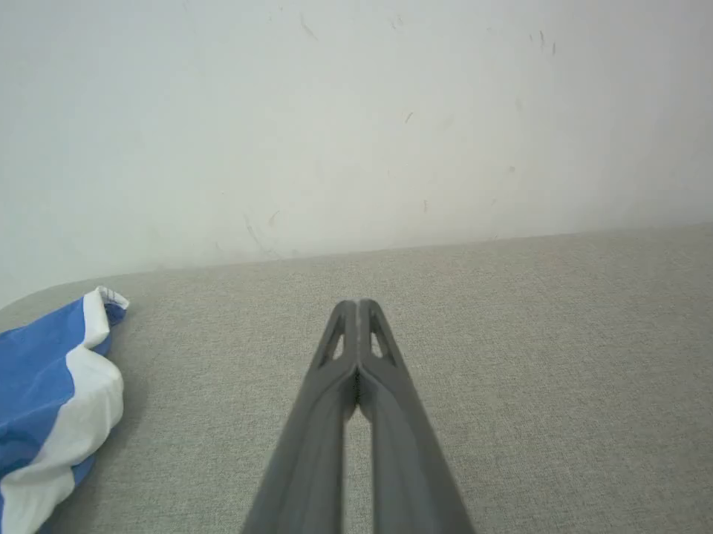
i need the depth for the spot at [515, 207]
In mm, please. Estimated at 558 millimetres.
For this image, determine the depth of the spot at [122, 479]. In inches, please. 8.7 inches, roughly.
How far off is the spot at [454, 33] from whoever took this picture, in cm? It's about 41.6 centimetres away.
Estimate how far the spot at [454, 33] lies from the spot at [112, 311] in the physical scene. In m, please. Roughly 0.470 metres in a straight line.
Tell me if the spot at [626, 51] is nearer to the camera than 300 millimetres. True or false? false
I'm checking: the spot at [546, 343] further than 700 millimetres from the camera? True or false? false
